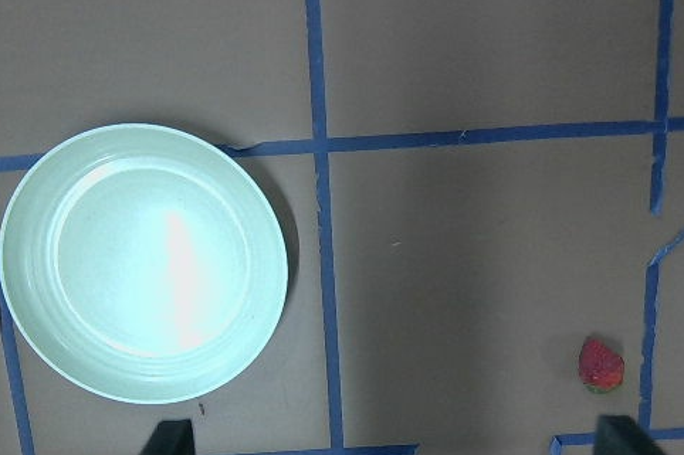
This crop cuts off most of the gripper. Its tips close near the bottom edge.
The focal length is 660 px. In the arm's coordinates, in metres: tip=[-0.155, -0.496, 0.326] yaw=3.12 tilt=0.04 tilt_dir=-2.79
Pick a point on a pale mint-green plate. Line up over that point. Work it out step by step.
Pale mint-green plate: at (142, 253)
Spot straight below the gripper: (355, 242)
Offset right in the picture ≈ -0.153 m
Offset up in the picture ≈ -0.003 m
Picture right, in the arm's axes = (cos(yaw), sin(yaw)) = (cos(3.12), sin(3.12)) = (-1.000, 0.022)
Picture up, in the arm's axes = (-sin(yaw), cos(yaw)) = (-0.022, -1.000)
Move = offset right × picture right + offset up × picture up = -0.153 × (-1.000, 0.022) + (-0.003) × (-0.022, -1.000) = (0.153, 0.000) m
Target = tip + move = (-0.155, -0.496) + (0.153, 0.000) = (-0.002, -0.496) m
Length of the move = √(0.153² + 0.000²) = 0.153 m
Lined up to begin with (within 0.02 m)? 0.153 ≥ 0.02, so no
